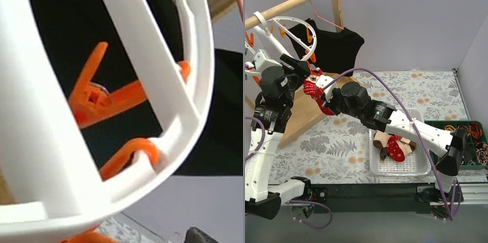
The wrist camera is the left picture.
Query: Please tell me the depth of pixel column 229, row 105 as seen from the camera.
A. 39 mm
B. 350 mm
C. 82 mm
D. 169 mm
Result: B. 350 mm
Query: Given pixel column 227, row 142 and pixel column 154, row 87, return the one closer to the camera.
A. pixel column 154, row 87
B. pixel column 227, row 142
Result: A. pixel column 154, row 87
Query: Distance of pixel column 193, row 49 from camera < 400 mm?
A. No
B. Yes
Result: B. Yes
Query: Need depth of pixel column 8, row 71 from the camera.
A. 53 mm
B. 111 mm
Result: B. 111 mm
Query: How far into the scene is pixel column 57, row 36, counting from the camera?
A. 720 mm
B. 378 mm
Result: B. 378 mm
